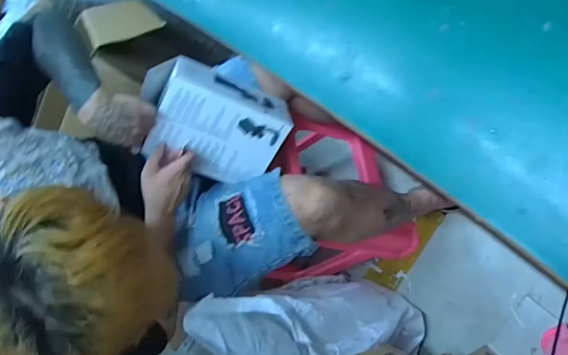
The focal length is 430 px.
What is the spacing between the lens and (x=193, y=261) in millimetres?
752

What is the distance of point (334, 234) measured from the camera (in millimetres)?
760

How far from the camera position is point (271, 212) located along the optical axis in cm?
70.9

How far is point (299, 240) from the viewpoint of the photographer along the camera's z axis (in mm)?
712

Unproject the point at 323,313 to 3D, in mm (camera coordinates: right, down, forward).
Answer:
(71, 257, 795)

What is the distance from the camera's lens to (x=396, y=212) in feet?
2.762

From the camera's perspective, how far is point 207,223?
0.763m

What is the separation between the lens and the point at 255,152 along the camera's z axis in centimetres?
78.0

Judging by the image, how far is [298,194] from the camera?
706 millimetres

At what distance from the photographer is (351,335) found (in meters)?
0.788

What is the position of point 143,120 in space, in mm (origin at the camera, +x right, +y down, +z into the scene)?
(-229, -95, 661)
